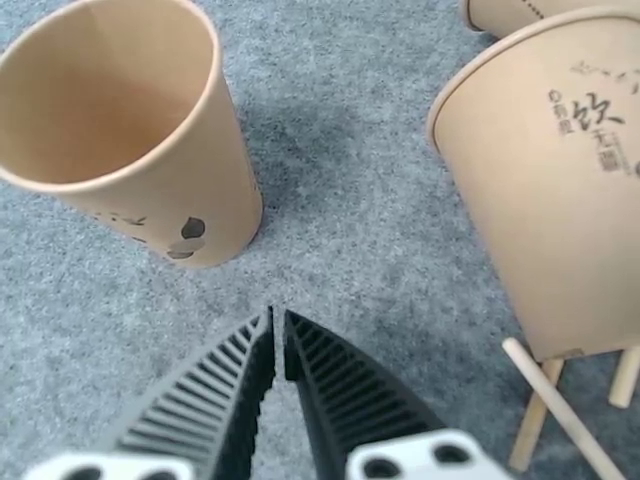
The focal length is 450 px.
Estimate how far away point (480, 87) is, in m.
0.12
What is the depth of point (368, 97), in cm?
18.5
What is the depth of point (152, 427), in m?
0.08
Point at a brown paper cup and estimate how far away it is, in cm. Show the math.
Location: (534, 125)
Opposite edges: (534, 25), (534, 353)
Apparent size = 353 - 25 = 328 px
Physical size ~ 8.4 cm
Distance = focal length * physical size / apparent size = 450 * 8.4 / 328 = 11.5 cm
